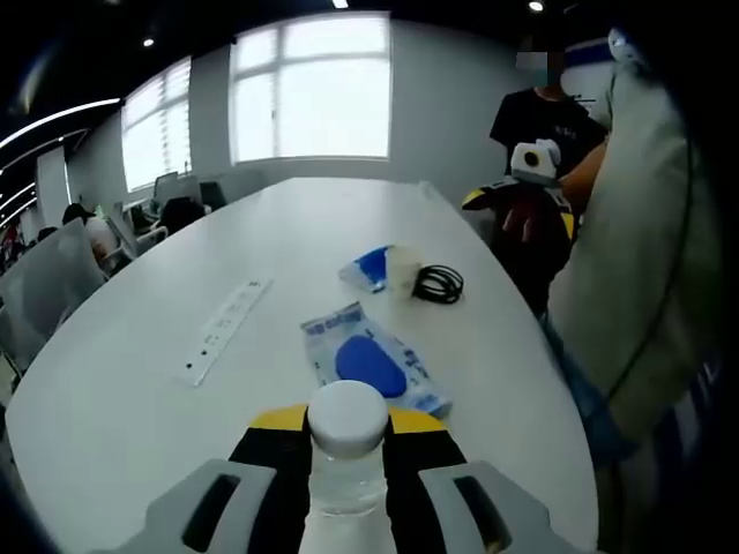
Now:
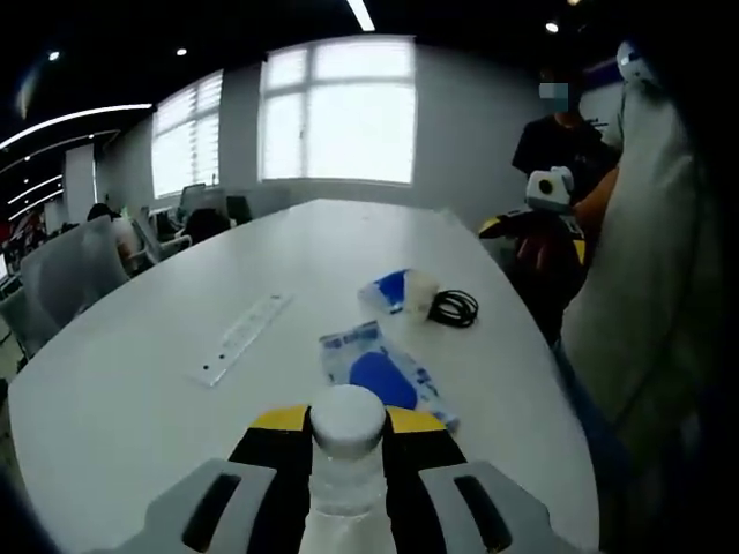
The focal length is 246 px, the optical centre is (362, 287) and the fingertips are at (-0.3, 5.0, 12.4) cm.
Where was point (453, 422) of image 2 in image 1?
[445, 405]
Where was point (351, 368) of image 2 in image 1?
[337, 354]
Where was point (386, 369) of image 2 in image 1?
[372, 353]
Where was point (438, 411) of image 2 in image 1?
[429, 394]
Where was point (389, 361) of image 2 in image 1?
[375, 344]
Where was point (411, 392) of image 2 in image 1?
[400, 376]
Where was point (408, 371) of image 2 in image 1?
[395, 353]
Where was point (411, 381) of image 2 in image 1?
[399, 364]
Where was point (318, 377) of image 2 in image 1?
[302, 367]
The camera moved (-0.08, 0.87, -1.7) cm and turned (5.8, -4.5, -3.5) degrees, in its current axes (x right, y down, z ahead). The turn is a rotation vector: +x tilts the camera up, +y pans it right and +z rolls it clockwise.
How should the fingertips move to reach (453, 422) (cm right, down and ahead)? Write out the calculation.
Match in image 1: (445, 405)
Lens distortion: too large to triangulate
Estimated depth ≈ 26.8 cm
Right of the camera ≈ 11.9 cm
Down from the camera ≈ 17.4 cm
Offset = (right, down, depth) - fingertips = (11.9, 17.4, 26.8) - (-0.3, 5.0, 12.4) = (12.2, 12.4, 14.4) cm
Would the fingertips close on that exact spot? no
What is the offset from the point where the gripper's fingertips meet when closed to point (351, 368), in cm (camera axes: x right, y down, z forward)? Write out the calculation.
Match in image 1: (337, 354)
Lens distortion: too large to triangulate
Estimated depth ≈ 35.1 cm
Right of the camera ≈ -1.6 cm
Down from the camera ≈ 12.0 cm
Offset = (right, down, depth) - fingertips = (-1.6, 12.0, 35.1) - (-0.3, 5.0, 12.4) = (-1.3, 7.0, 22.7) cm
Would the fingertips close on that exact spot? no
